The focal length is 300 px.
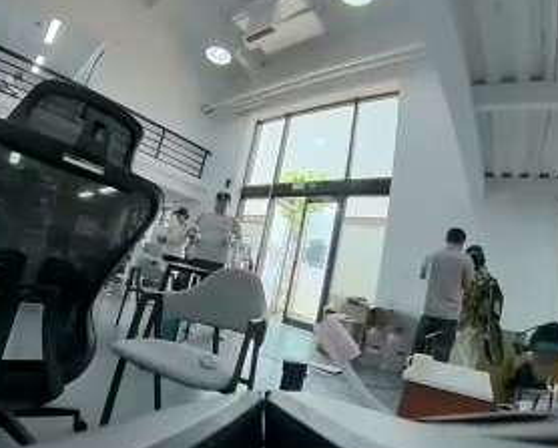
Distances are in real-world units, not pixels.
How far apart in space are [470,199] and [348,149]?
2.21 meters

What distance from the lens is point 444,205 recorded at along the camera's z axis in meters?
3.80

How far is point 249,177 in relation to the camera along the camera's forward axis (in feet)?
20.48

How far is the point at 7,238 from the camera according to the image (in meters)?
0.53

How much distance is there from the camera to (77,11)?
13.498 ft

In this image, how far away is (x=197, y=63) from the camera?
6.02 metres

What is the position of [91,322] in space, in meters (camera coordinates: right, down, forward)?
(-0.548, 0.284, 0.762)

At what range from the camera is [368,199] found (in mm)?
4741

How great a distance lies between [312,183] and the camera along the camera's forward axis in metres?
5.34

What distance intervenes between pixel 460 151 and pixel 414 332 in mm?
2154

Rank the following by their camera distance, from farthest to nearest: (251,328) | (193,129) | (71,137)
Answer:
1. (193,129)
2. (251,328)
3. (71,137)

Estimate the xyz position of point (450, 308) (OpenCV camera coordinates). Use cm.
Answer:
(148.4, 70.8, 236.1)

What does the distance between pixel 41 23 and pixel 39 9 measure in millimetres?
254

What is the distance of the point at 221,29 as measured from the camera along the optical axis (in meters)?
5.44

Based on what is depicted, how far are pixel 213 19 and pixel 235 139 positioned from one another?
248.0 centimetres

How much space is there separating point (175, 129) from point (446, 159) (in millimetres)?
5003

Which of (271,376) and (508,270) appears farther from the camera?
(508,270)

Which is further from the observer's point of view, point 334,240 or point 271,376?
point 334,240

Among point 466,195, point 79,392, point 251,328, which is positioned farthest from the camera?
point 466,195

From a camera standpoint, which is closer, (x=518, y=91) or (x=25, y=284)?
(x=25, y=284)

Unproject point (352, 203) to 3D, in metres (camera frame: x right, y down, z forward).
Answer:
(1.199, -0.334, 4.894)

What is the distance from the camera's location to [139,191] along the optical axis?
2.315 ft

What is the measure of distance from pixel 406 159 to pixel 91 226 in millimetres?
4364
